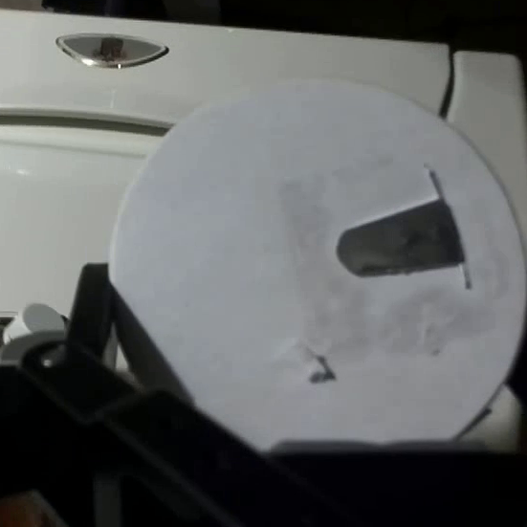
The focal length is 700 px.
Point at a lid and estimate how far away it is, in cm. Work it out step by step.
Position in the image: (241, 237)
Endpoints: (109, 271), (523, 254)
Size in pixels = sqrt((523 - 109)**2 + (271 - 254)**2) = 414 px
Actual size ~ 8.4 cm
Distance = focal length * actual size / size in pixels = 700 * 8.4 / 414 = 14.2 cm
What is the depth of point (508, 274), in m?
0.140
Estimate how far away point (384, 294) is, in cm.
14.2
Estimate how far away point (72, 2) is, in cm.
141.2
